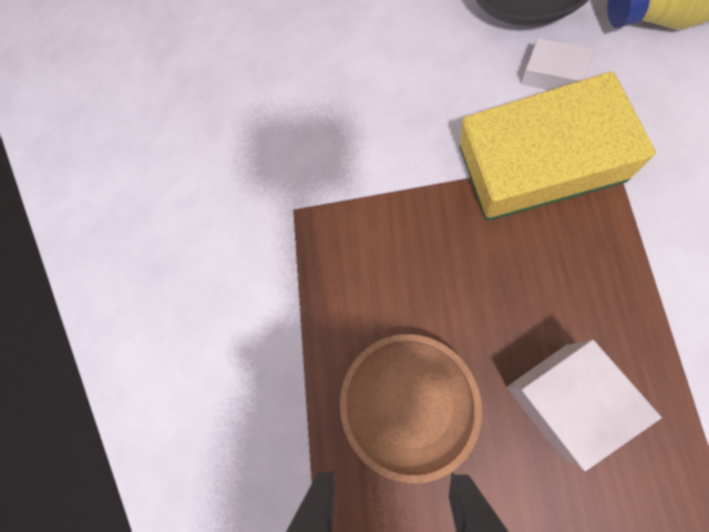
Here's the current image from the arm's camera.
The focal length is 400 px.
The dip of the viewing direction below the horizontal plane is 72 deg.
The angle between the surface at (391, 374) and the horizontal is 0 deg.
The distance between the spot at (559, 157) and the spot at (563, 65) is 93 mm.
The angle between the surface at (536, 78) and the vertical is 1 deg.
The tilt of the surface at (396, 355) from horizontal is 36 deg.
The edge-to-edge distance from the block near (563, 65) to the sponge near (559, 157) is 12 mm.
